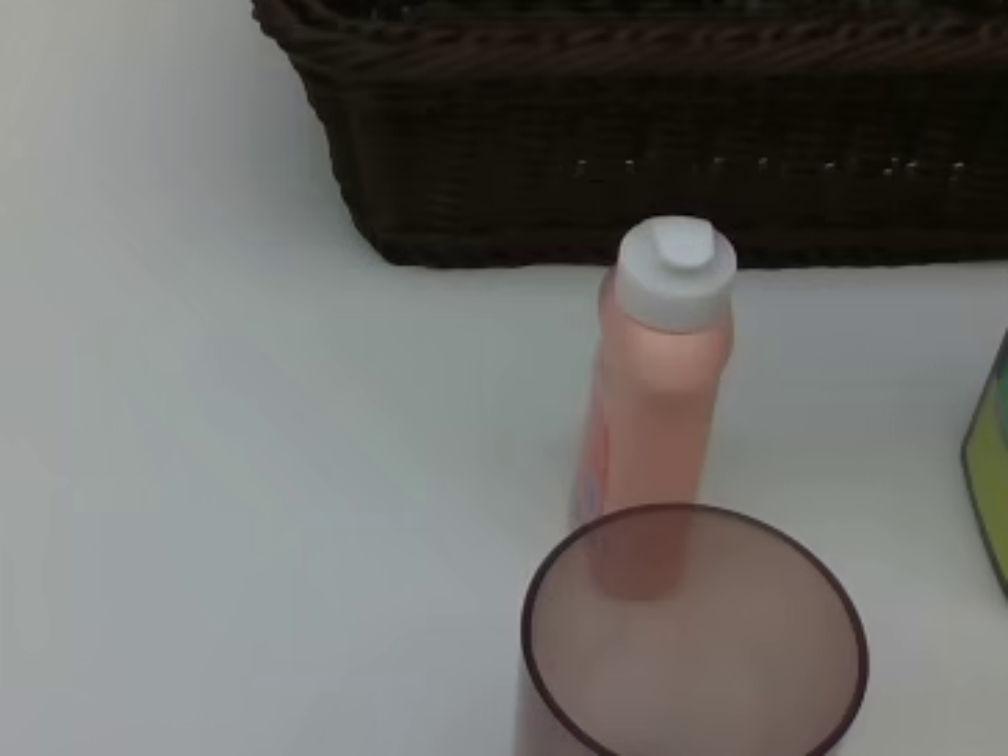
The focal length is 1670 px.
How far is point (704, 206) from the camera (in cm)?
54.7
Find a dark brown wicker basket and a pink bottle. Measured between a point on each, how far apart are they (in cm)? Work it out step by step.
Dark brown wicker basket: at (848, 31), depth ≈ 48.2 cm
Pink bottle: at (668, 289), depth ≈ 38.6 cm
Gap in the image plane ≈ 10.6 cm
Depth gap = 48.2 - 38.6 = 9.6 cm
Distance = sqrt(gap in the image plane^2 + depth gap^2) = sqrt(10.6^2 + 9.6^2) = 14.3 cm
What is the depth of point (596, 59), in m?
0.478
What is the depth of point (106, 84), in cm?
62.9
